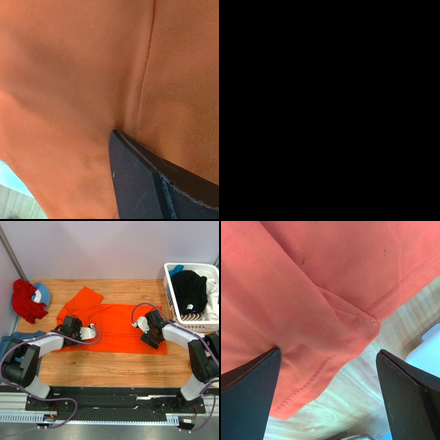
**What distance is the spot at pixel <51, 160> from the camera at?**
Seen from the camera, the spot at pixel <51, 160> lies at a depth of 0.172 metres.

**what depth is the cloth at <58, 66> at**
Seen from the camera, the cloth at <58, 66> lies at a depth of 0.142 metres.

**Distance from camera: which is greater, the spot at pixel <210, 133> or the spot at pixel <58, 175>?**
Between the spot at pixel <58, 175> and the spot at pixel <210, 133>, the one that lies farther from the camera is the spot at pixel <58, 175>.

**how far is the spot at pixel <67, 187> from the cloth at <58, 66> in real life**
Between the cloth at <58, 66> and the spot at pixel <67, 187>, the distance is 0.072 metres.

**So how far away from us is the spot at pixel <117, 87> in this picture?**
From the look of it, the spot at pixel <117, 87> is 0.137 metres from the camera.

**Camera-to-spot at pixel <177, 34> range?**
The z-distance from the camera to the spot at pixel <177, 34> is 0.118 metres.

